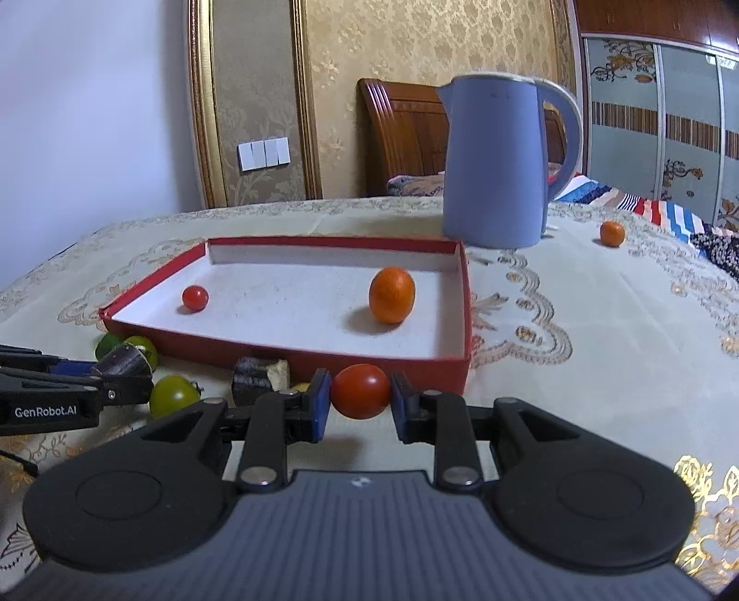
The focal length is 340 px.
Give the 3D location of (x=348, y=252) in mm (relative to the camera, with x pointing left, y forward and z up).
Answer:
(11, 383, 45)

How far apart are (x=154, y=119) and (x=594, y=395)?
1223 millimetres

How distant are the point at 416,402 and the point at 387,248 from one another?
11.07 inches

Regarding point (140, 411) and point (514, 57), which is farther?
point (514, 57)

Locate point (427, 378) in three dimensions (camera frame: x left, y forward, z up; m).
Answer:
(-0.041, 0.198, -0.051)

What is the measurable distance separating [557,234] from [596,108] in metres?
3.356

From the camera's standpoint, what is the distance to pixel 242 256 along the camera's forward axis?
418 millimetres

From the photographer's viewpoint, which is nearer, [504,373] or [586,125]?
[504,373]

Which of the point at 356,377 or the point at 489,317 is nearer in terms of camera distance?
the point at 356,377

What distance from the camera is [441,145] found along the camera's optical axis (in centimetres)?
138.6

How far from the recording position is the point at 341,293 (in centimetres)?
33.4

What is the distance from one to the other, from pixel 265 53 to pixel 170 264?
36.74 inches

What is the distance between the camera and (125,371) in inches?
7.15

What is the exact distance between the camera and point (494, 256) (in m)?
0.402

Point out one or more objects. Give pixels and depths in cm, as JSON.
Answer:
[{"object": "small red cherry tomato", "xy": [195, 298], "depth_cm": 31.6}, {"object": "small orange fruit", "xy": [613, 233], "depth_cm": 40.9}, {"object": "red oval tomato", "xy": [360, 390], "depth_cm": 12.7}, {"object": "orange kumquat-like fruit", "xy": [391, 295], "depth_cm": 26.2}, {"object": "tall lilac-blue plastic kettle", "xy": [495, 172], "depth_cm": 39.5}]

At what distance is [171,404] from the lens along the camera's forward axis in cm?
18.1

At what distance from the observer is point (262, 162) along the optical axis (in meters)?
1.043

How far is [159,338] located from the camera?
249 mm
